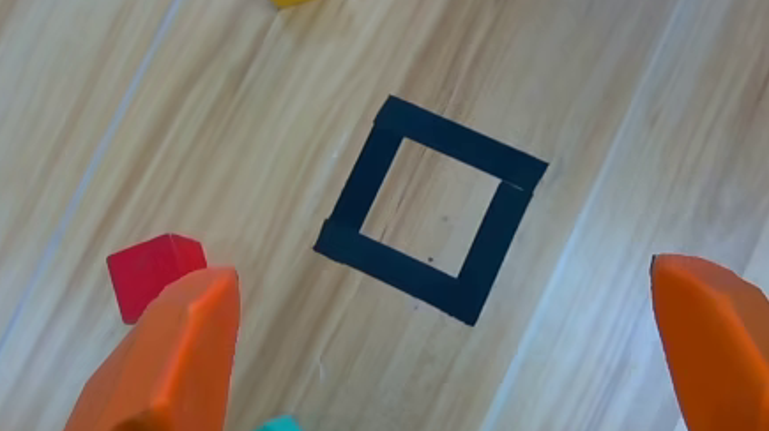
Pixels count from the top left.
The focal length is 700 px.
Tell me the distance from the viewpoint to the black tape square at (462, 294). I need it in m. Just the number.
0.391
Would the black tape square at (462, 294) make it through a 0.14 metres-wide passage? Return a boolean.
true
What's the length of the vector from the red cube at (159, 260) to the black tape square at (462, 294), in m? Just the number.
0.167
